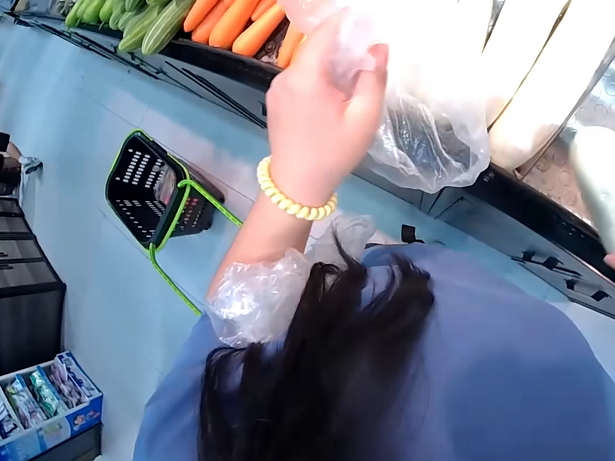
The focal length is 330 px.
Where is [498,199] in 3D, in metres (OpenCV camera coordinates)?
(0.306, -0.052, 0.468)

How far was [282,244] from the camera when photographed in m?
0.254

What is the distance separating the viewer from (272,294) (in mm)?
230

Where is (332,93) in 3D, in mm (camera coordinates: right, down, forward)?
(12, -81, 182)

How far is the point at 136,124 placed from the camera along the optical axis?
188.2 centimetres

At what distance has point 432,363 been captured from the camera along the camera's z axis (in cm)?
16.9

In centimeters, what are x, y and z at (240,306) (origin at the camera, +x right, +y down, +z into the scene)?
(-4.8, 5.3, 22.5)

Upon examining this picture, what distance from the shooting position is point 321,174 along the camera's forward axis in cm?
21.3

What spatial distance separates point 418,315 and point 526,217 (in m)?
0.383

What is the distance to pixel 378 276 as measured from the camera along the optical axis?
0.241m

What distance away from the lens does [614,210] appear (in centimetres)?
18.3

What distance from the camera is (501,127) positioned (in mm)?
362

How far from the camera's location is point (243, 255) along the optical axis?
27.2 centimetres
